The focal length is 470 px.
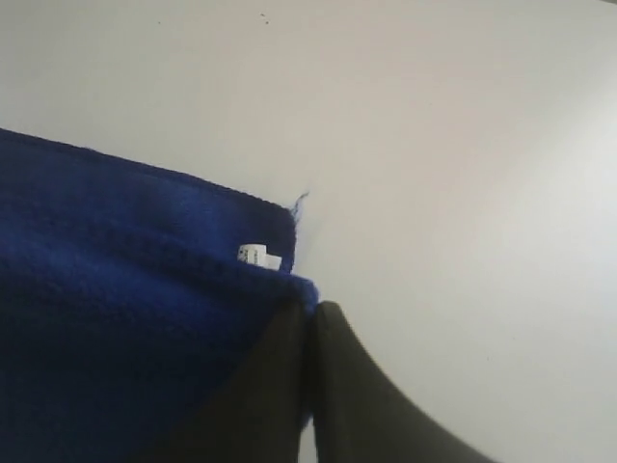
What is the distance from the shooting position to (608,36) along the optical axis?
0.999ft

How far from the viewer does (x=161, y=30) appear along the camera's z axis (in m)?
0.278

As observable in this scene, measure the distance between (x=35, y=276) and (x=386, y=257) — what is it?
6.06 inches

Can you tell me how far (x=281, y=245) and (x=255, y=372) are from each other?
0.142 metres

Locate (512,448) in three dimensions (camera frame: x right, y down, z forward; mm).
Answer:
(84, 97, 197)

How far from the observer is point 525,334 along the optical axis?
21.8 centimetres

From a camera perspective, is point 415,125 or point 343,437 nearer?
point 343,437

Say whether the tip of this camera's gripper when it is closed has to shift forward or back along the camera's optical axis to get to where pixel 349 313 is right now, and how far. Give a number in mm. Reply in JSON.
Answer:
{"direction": "forward", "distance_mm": 96}

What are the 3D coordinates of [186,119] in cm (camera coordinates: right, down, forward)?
(-6.4, -4.9, 25.3)

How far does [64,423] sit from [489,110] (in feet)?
0.843

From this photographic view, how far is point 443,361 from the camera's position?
0.210m

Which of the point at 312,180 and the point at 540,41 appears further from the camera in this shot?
the point at 540,41

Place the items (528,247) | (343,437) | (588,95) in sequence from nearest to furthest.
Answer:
(343,437) → (528,247) → (588,95)

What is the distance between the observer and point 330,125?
25.9 centimetres

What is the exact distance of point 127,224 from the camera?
0.220 m

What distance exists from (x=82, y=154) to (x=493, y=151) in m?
0.214

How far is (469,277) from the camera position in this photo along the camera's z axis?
22.8 cm

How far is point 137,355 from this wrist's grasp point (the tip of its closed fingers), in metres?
0.104

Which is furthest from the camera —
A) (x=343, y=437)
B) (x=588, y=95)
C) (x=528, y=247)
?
(x=588, y=95)

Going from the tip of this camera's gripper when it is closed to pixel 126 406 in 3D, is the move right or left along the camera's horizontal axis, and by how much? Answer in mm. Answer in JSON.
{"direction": "left", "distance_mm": 71}

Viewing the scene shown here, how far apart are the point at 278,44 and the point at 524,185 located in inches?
6.27

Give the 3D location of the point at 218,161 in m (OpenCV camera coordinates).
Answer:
(-0.046, -0.026, 0.244)

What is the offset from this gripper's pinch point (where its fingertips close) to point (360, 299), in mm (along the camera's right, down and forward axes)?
(25, 8, 99)

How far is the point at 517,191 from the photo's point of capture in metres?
0.250

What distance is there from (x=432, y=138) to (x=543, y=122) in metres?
0.067

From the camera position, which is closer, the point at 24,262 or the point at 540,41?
the point at 24,262

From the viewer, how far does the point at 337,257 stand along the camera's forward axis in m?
0.227
